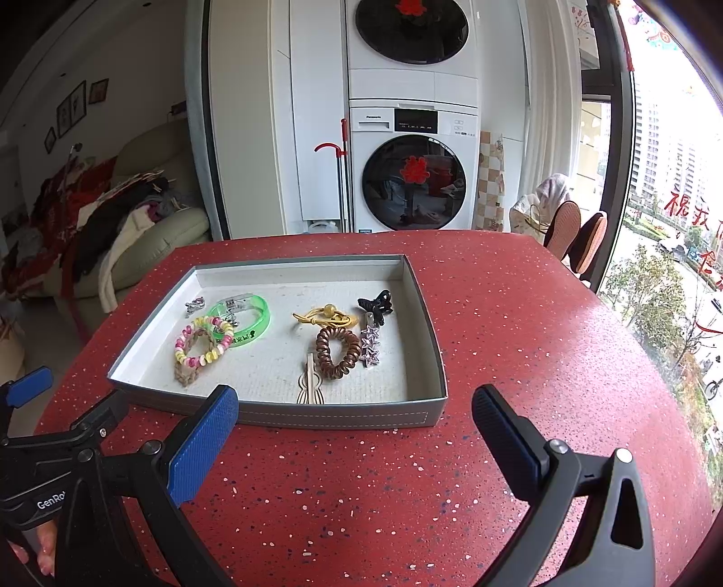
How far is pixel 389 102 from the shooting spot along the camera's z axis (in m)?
0.949

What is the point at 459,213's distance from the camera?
4.042 ft

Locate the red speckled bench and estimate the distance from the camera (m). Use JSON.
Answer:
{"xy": [362, 497], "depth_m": 0.146}

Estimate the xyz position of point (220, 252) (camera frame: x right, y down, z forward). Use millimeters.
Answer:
(-245, -103, 464)

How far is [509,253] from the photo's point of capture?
1.364 feet

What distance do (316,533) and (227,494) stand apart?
66 mm

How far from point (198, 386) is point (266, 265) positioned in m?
0.178

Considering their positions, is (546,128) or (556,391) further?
(546,128)

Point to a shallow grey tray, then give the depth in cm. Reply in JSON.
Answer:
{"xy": [344, 413], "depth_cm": 17.0}

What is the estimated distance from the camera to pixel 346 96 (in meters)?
0.968

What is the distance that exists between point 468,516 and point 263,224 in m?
1.134

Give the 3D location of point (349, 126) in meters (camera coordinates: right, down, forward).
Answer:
(-0.021, -0.790, 1.021)

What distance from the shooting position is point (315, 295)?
324 mm

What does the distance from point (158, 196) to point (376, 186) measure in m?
1.002

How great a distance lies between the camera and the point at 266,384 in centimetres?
21.9

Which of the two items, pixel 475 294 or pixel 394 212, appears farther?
pixel 394 212

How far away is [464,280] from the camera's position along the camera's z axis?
34.8 cm

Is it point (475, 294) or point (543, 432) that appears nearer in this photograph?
point (543, 432)

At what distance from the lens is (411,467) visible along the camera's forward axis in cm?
16.1
